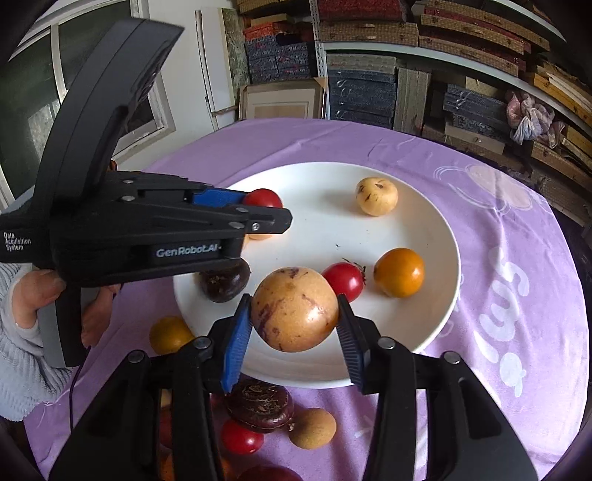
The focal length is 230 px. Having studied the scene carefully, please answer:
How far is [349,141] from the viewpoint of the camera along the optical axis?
0.433 meters

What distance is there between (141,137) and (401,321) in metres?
1.560

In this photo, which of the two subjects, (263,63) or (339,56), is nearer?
(339,56)

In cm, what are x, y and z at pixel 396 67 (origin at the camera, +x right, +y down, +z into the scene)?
(52.9, -91.1, 82.5)

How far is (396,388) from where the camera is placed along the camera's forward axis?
0.169 ft

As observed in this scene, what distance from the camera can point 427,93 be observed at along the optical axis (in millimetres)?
837

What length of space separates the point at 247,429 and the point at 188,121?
5.168 ft

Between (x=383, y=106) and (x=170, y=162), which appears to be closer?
(x=170, y=162)

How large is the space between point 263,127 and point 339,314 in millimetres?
597

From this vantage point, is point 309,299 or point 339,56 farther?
point 339,56

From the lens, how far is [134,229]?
6.1 cm

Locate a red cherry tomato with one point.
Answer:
(242, 438)

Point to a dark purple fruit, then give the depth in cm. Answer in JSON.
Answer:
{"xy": [259, 406], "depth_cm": 10.2}

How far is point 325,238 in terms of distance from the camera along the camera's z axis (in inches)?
8.85

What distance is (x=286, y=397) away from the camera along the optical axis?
0.111 meters

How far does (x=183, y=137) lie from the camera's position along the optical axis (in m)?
1.221

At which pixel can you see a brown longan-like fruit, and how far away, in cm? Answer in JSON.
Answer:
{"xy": [312, 429], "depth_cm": 9.7}

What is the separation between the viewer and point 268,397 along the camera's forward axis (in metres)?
0.109

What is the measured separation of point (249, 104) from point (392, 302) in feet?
5.219

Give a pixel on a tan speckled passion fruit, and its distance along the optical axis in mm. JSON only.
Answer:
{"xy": [294, 308], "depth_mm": 97}

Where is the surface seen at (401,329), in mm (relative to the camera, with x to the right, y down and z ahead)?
(74, 59, 137)

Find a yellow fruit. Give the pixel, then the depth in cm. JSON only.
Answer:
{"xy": [169, 334], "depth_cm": 13.8}
